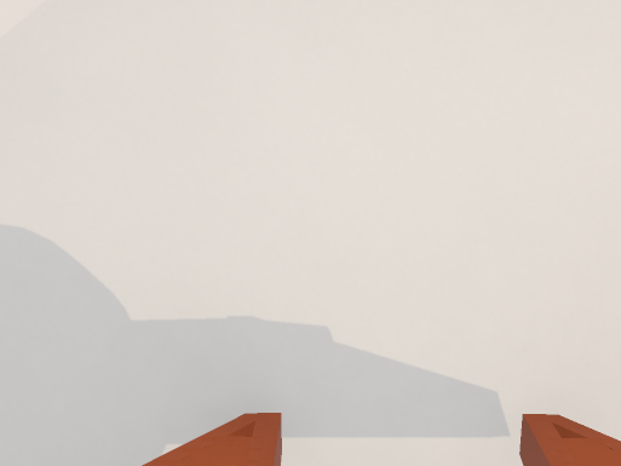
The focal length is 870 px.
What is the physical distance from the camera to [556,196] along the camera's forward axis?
0.407 ft

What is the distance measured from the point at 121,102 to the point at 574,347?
0.242ft

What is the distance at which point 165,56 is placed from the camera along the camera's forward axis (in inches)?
4.81

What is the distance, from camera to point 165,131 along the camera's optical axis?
0.123 m

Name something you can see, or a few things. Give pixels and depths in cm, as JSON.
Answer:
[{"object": "plate", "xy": [323, 233], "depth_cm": 12.4}]

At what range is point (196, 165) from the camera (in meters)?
0.123

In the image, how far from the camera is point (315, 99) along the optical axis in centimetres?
12.3

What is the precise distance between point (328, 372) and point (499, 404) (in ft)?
0.083

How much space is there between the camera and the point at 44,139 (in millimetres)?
122

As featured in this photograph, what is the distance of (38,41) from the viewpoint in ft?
0.400

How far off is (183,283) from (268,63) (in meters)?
0.033

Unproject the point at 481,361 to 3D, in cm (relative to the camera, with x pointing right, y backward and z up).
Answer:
(2.5, -12.5, -1.9)

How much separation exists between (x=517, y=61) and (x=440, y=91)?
0.039 ft

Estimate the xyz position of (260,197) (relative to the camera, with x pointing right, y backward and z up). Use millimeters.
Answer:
(-7, -123, 5)

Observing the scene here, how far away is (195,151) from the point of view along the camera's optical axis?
0.403 feet
